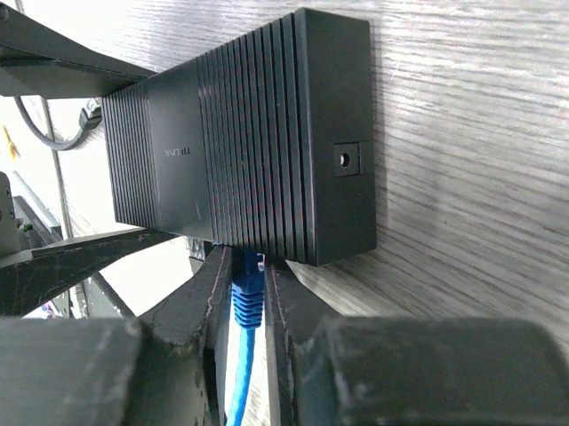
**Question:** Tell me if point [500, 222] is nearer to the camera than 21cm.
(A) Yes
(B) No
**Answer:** (A) Yes

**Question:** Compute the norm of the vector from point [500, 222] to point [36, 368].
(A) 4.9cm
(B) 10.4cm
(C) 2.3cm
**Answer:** (B) 10.4cm

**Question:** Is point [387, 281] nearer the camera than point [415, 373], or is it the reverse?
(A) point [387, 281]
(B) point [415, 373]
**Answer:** (B) point [415, 373]

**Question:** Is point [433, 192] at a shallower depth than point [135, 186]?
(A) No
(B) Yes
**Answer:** (B) Yes

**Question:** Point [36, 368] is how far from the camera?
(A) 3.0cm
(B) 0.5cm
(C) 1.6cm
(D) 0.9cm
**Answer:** (A) 3.0cm

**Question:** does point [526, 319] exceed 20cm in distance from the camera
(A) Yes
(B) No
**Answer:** (B) No

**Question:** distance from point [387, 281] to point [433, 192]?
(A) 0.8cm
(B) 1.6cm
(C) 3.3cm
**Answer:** (C) 3.3cm

